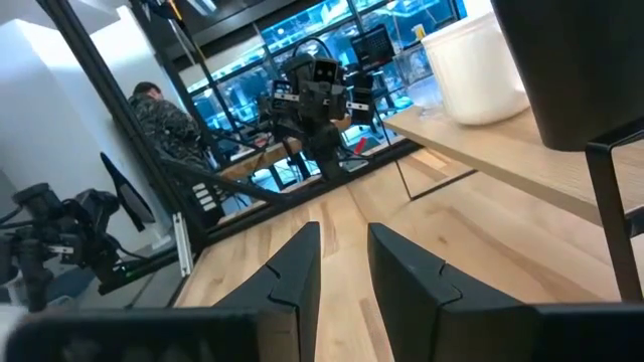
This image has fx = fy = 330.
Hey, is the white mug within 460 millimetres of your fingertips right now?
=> yes
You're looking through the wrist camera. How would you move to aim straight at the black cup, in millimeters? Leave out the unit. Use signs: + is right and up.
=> [+124, +52]
